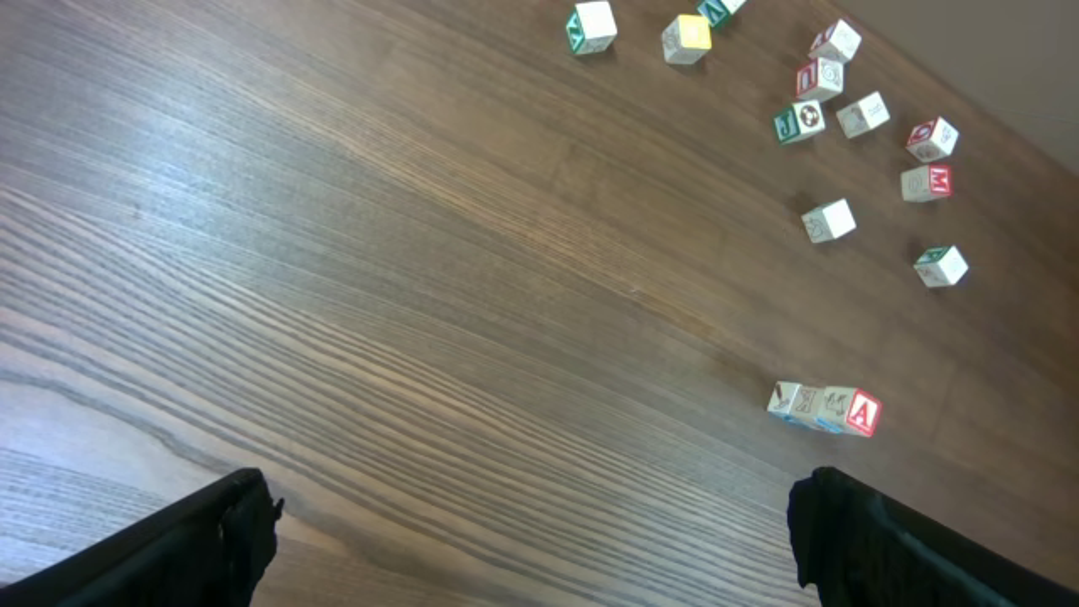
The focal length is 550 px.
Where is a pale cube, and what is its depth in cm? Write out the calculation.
Position in the image: (941, 267)
Endpoints: (929, 248), (952, 283)
Size in pixels = √((952 - 929)² + (283 - 248)²) = 42 px
Physical size ≈ 4.2 cm
Distance = focal length × physical size / size in pixels = 550 × 4.2 / 42 = 55.0 cm
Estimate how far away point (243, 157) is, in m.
0.397
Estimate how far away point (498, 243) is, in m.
0.446
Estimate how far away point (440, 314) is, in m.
0.428
